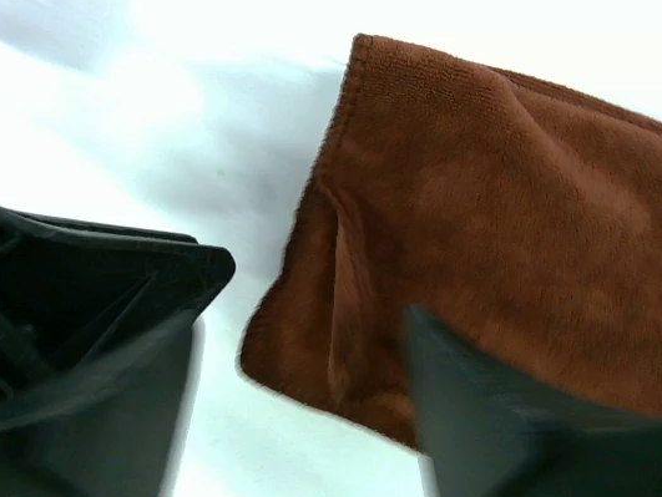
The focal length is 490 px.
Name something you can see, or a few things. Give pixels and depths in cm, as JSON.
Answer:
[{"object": "brown towel", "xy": [515, 214], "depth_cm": 17.0}, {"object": "counter", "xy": [104, 113], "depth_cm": 25.5}]

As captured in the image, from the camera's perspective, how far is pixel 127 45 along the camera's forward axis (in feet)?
0.784

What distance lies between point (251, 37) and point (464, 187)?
0.370 ft

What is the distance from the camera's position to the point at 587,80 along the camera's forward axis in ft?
0.532

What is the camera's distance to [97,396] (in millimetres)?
81

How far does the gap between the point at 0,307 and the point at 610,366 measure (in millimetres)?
189

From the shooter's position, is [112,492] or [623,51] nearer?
[112,492]

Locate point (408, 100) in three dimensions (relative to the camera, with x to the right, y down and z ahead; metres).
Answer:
(0.025, -0.049, 0.163)

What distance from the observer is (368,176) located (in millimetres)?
175

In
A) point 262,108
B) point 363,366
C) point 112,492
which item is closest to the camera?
point 112,492

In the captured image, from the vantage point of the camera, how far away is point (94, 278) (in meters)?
0.138

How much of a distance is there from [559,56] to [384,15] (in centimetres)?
6.4

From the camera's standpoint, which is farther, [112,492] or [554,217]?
[554,217]

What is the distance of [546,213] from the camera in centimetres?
16.8

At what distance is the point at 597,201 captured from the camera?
0.164m

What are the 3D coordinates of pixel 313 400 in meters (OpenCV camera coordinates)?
(-0.007, 0.060, 0.193)

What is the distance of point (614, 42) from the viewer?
0.516 ft

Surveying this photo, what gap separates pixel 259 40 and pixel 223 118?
3.8 centimetres
